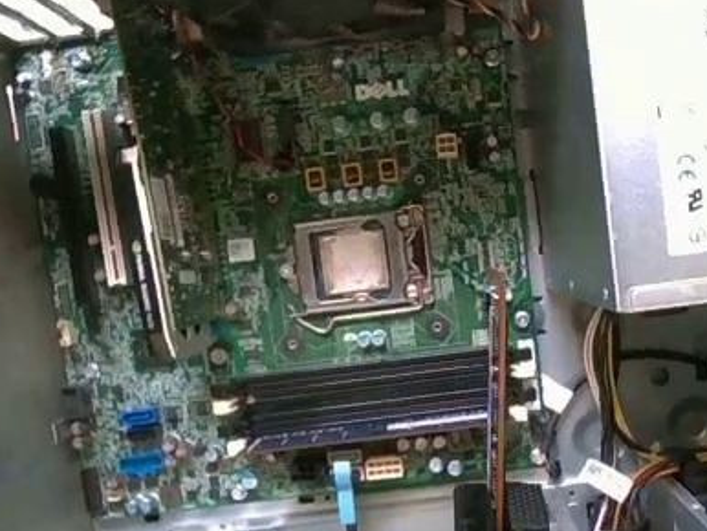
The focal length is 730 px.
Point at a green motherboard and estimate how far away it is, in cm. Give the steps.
Pixel: (326, 195)
Endpoints: (48, 265), (524, 207)
Apparent span = √((524 - 48)² + (265 - 207)²) = 480 px
Real span ≈ 24.6 cm
Distance from the camera = focal length · real span / apparent span = 730 · 24.6 / 480 = 37.4 cm
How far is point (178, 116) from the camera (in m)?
0.339
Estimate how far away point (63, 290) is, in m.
0.370
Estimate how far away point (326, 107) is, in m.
0.363
